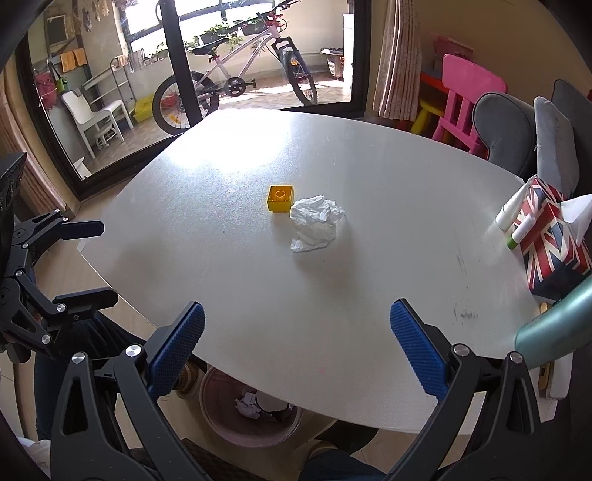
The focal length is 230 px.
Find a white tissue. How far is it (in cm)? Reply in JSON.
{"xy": [315, 216], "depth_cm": 25.5}
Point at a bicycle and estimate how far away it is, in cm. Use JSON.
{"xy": [169, 114], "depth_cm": 129.2}
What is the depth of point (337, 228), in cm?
28.2
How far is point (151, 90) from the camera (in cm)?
193.1
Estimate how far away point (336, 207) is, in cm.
27.2
